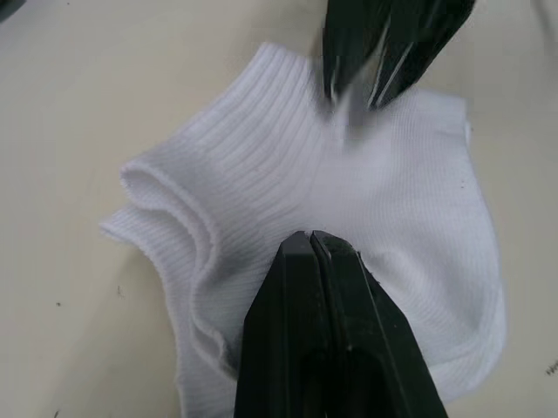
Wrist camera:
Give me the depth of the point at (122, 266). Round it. 10 centimetres
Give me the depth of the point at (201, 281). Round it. 8 centimetres
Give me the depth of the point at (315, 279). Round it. 7 centimetres
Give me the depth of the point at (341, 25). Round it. 10 centimetres
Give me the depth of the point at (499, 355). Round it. 9 centimetres
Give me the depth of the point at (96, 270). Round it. 10 centimetres
